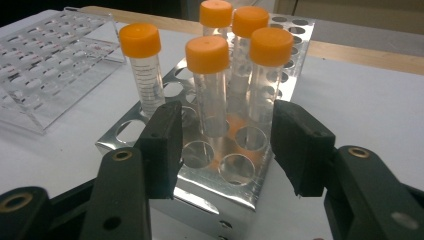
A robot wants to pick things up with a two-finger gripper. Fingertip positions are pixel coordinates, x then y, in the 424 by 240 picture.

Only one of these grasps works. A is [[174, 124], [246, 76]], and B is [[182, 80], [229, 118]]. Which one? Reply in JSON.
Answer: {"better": "B", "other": "blocked"}

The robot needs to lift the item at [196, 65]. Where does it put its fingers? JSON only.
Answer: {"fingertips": [[183, 87], [231, 108]]}

